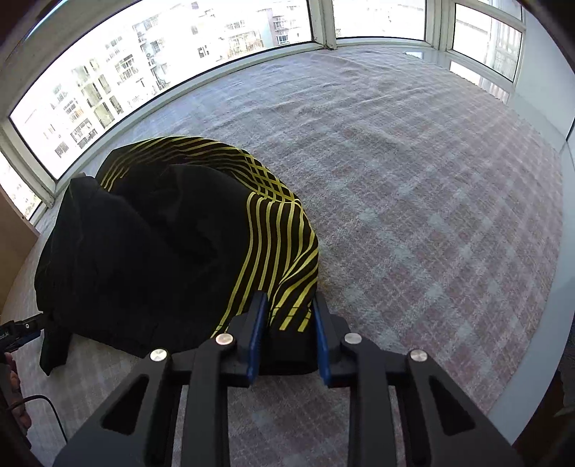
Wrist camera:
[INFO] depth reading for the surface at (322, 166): 19.5 centimeters
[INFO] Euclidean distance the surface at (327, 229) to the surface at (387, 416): 13.3 centimeters
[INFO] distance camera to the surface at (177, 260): 15.0 centimeters
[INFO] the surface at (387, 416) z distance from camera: 4.2 centimeters
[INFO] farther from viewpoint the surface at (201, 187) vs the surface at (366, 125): the surface at (366, 125)
